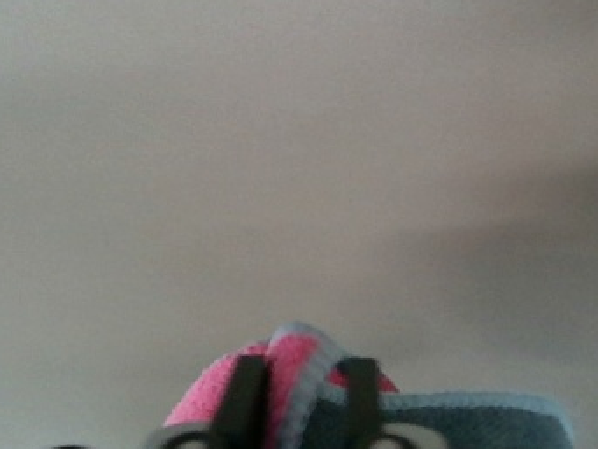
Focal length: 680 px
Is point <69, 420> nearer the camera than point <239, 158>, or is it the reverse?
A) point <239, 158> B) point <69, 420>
A
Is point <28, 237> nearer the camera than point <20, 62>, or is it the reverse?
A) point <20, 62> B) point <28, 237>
A
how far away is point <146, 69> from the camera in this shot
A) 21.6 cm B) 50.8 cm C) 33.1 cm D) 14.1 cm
C
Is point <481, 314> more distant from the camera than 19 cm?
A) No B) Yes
B
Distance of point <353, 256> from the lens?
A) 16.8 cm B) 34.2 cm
B
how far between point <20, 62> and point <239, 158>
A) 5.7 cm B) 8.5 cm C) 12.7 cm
C
